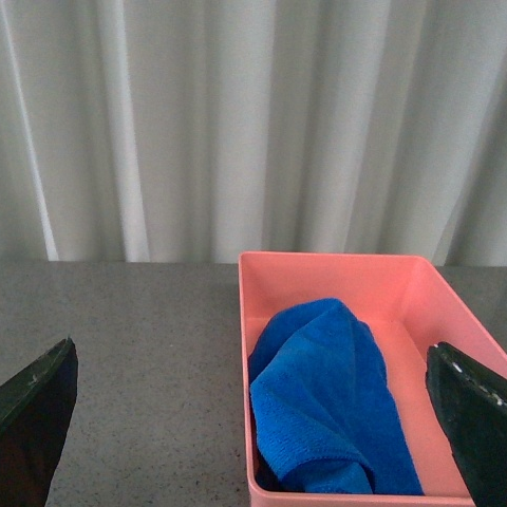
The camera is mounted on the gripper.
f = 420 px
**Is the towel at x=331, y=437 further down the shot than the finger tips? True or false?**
True.

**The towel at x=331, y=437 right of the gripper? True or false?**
True.

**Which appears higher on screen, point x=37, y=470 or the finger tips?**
The finger tips.

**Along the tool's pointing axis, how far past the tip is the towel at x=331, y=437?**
~127 mm.

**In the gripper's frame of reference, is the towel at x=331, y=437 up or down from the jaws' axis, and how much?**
Down by 201 mm.

